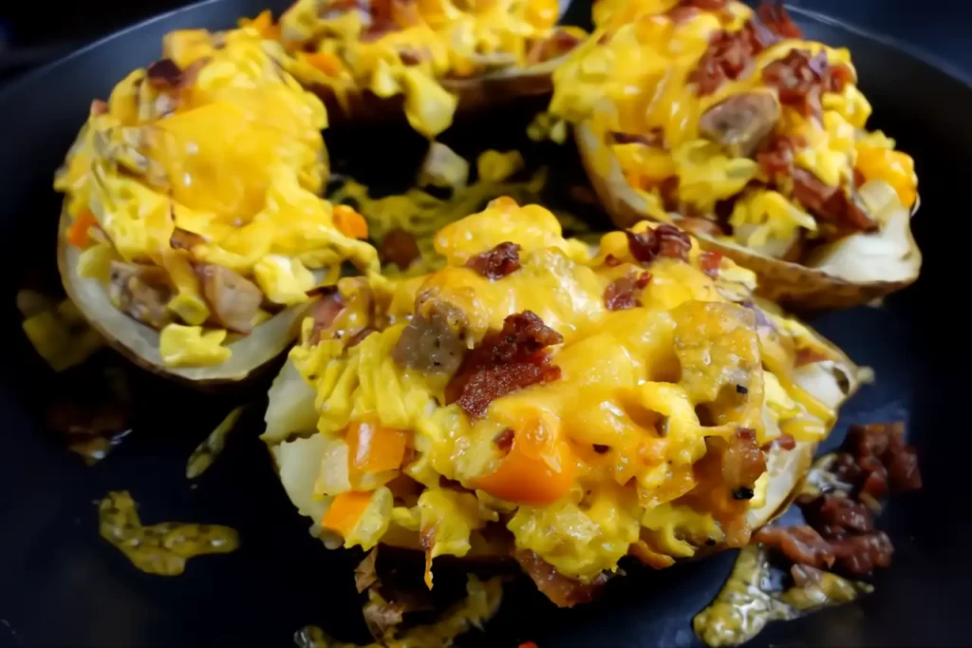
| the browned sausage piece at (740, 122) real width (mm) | 14 |
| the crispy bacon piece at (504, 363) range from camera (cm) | 21.7 |
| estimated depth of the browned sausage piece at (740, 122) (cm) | 26.8 |
